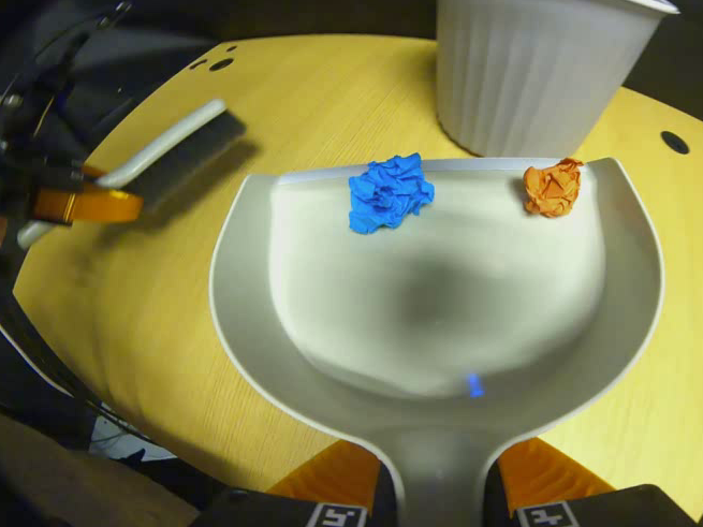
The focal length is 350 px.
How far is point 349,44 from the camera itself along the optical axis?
1.783ft

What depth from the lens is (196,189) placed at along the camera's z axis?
0.405m

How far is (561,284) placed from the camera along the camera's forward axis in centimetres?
14.7

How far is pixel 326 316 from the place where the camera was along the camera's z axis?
0.179 m

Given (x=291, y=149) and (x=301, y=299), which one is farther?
(x=291, y=149)

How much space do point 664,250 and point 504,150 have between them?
0.699 ft

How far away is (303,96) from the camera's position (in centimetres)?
46.1

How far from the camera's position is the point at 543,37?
160mm

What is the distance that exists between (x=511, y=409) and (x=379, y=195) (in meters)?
0.140

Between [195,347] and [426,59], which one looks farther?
[426,59]

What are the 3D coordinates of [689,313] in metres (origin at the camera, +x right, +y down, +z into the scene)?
(0.324, 0.057, 0.210)

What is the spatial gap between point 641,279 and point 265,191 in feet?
0.697

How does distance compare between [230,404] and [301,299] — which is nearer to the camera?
[301,299]

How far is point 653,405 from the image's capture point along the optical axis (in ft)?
0.612

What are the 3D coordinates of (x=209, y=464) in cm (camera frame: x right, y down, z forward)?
(-14.8, 20.4, 25.1)

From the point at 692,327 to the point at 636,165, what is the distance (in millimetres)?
239

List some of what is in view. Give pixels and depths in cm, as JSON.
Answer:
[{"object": "dustpan", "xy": [436, 305], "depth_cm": 16.7}]

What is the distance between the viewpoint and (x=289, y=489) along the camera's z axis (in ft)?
0.285
